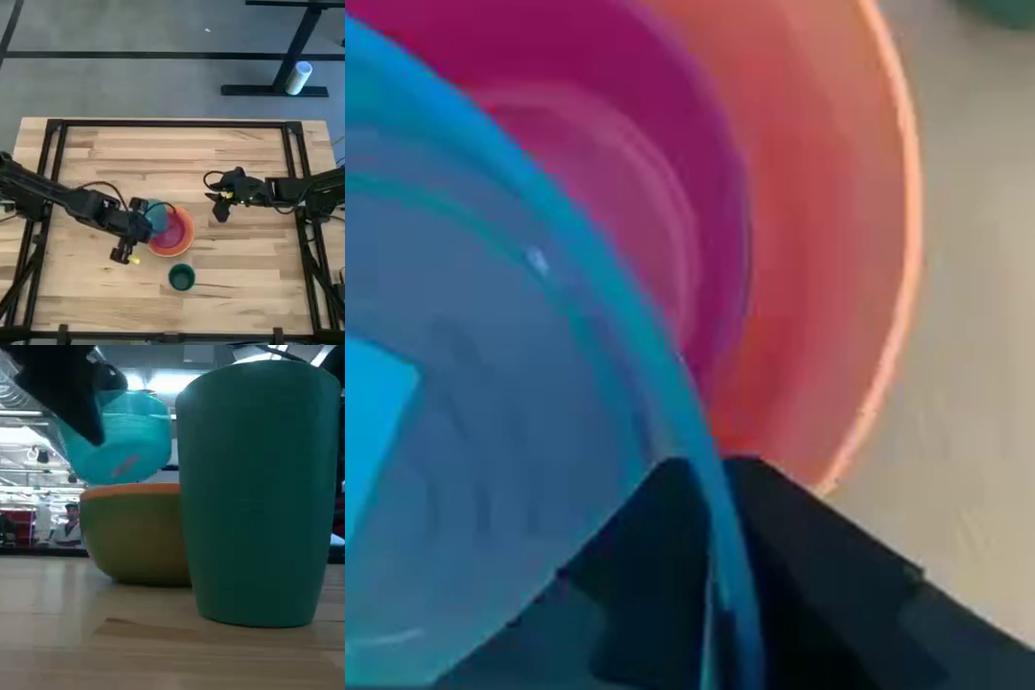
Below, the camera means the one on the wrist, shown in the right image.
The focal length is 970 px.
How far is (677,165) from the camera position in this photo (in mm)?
203

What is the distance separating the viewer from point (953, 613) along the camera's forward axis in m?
0.070

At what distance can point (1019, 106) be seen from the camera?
0.778 feet

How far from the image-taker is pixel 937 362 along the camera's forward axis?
9.04 inches

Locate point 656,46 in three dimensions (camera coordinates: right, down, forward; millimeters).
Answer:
(-7, -59, 190)

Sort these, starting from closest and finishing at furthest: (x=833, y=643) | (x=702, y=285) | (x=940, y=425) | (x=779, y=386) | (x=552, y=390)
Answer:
(x=833, y=643) < (x=552, y=390) < (x=779, y=386) < (x=702, y=285) < (x=940, y=425)

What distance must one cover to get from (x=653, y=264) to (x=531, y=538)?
0.082 meters

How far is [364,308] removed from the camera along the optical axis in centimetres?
13.5

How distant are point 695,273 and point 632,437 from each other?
7.5 cm

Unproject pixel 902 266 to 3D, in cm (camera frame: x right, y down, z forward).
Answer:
(3.4, -1.3, 16.1)

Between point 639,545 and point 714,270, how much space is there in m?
0.124

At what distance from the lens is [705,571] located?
0.255ft

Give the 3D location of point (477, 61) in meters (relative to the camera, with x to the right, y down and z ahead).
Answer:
(-0.045, -0.060, 0.202)

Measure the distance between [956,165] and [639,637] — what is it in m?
0.194

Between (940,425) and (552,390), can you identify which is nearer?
(552,390)

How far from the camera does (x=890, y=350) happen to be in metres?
0.160

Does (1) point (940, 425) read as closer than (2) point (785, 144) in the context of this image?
No

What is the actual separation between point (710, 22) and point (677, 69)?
0.013m

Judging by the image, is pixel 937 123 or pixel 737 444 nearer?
pixel 737 444

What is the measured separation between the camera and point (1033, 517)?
22.3 centimetres

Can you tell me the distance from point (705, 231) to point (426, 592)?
0.096 meters

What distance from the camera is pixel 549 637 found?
0.065 metres

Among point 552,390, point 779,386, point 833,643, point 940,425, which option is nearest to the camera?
point 833,643
